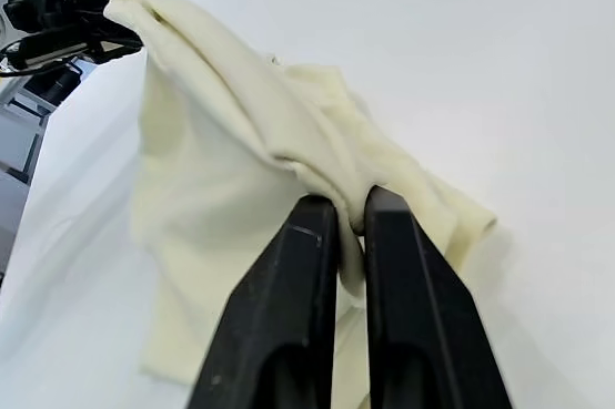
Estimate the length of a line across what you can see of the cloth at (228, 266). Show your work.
Physical size ~ 20.7 cm
Endpoints: (176, 380), (321, 66)
Apparent size = sqrt((321 - 176)**2 + (380 - 66)**2) = 346 px
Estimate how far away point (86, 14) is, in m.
0.225
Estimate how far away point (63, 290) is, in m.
0.285
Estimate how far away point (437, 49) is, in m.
0.203
